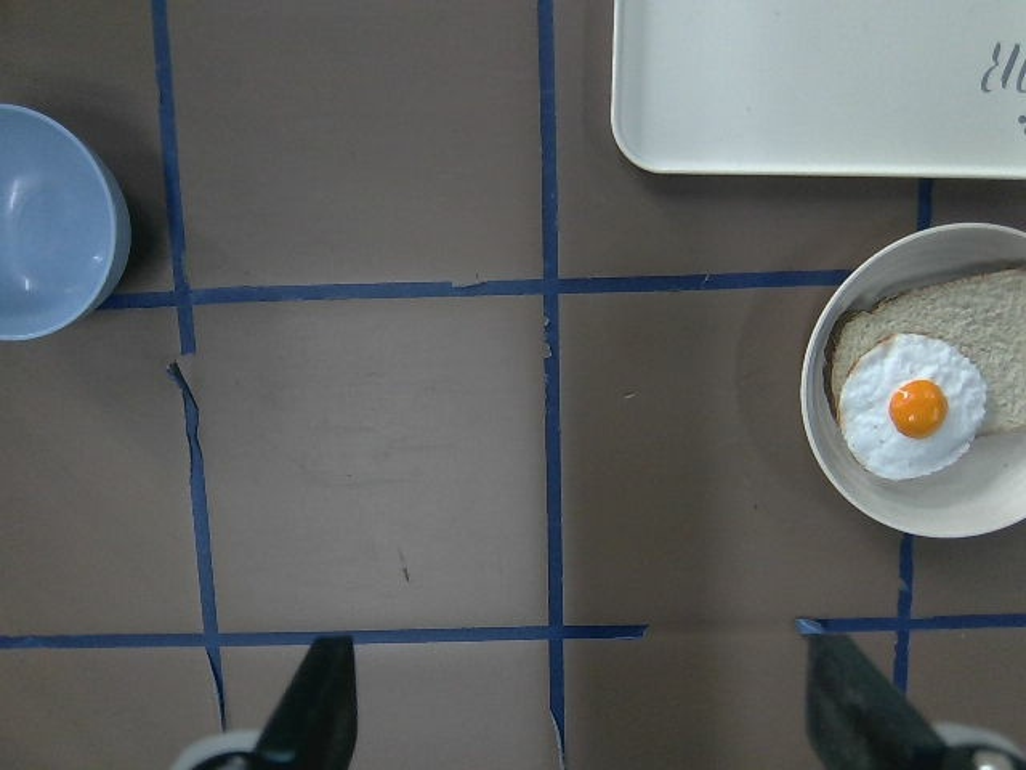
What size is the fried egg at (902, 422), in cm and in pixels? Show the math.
True span: about 9.1 cm
Edge pixels: (877, 474), (943, 342)
Span in pixels = sqrt((943 - 877)^2 + (474 - 342)^2) = 148 px
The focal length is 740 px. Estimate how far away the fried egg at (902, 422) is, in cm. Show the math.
Distance = focal length * true span / span in pixels = 740 * 9.1 / 148 = 45.5 cm
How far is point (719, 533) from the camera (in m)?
0.506
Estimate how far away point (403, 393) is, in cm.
49.4
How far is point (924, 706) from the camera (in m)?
0.521
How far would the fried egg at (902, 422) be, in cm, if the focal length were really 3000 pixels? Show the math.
Distance = focal length * true span / span in pixels = 3000 * 9.1 / 148 = 184.5 cm
